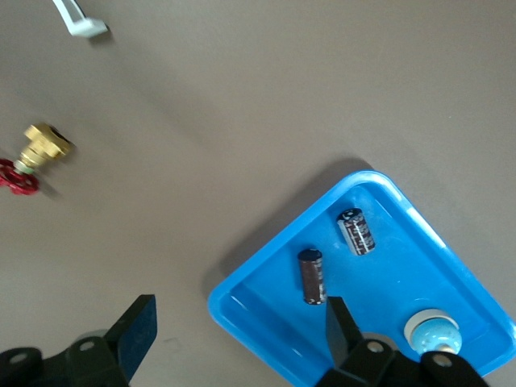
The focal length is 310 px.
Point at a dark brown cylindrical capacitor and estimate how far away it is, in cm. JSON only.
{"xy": [310, 258], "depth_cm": 35.8}
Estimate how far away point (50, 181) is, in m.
0.361
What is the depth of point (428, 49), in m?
0.311
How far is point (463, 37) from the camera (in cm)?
30.7
